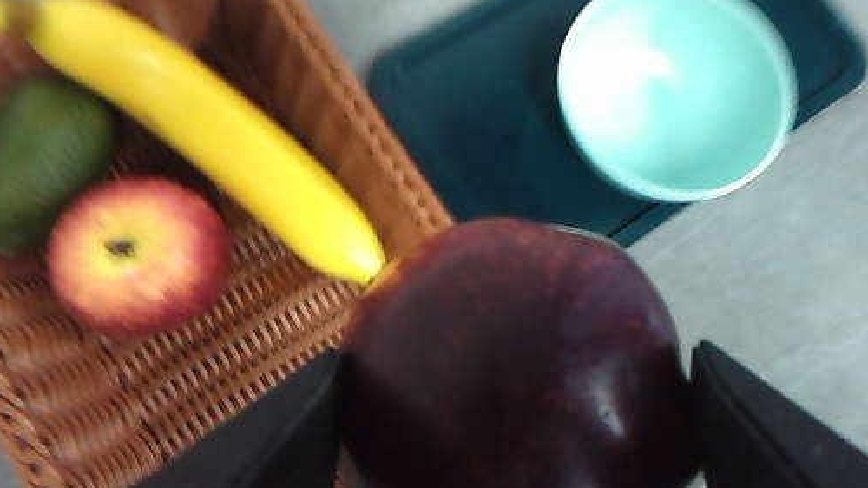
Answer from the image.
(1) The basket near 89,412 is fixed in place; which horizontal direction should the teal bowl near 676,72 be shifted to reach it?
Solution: left
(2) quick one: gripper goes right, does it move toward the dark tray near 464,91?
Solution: no
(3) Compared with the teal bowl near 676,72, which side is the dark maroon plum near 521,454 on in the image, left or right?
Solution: left
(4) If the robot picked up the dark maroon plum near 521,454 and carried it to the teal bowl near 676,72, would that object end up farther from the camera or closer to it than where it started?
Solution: farther
